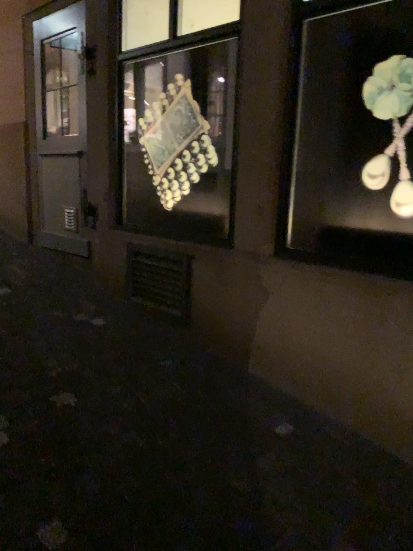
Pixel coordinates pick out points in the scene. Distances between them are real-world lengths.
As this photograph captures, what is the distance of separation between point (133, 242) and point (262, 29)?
5.21 ft

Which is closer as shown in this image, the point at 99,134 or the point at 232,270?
the point at 232,270

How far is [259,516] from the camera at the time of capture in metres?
1.68

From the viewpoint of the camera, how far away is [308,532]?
5.37 feet

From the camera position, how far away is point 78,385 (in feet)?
7.82

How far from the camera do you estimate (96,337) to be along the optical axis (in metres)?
2.93

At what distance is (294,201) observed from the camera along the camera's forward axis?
2451 millimetres

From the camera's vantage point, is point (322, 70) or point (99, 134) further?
point (99, 134)

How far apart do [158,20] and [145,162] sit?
2.93ft

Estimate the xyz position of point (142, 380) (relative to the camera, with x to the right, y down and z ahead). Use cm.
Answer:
(-33, 54, 249)

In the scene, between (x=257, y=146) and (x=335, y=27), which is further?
(x=257, y=146)

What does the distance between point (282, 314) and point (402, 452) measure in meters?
0.81

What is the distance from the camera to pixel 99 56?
3576 mm

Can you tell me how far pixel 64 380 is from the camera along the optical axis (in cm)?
241

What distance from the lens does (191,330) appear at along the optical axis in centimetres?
301

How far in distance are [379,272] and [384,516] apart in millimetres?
962

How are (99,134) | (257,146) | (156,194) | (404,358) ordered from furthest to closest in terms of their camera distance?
(99,134) → (156,194) → (257,146) → (404,358)

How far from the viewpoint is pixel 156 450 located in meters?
1.96

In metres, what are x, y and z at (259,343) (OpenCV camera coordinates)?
(0.29, 0.37, 2.62)

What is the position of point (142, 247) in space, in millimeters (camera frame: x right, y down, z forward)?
(-430, -189, 3280)

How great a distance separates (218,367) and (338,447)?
0.82 m

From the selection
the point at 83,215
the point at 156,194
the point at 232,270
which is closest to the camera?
the point at 232,270

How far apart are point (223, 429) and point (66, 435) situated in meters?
0.66
